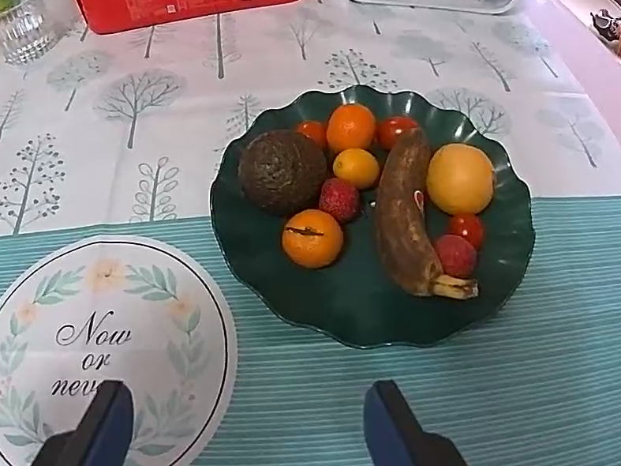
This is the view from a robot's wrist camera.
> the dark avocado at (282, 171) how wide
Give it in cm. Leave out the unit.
6.4
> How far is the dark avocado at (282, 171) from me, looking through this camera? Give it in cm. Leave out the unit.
31.5
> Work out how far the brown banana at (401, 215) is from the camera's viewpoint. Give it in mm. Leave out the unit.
305
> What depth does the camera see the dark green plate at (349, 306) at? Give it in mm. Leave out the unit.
308
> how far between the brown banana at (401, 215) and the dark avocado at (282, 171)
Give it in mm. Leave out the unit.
83
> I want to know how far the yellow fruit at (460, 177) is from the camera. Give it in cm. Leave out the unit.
31.3
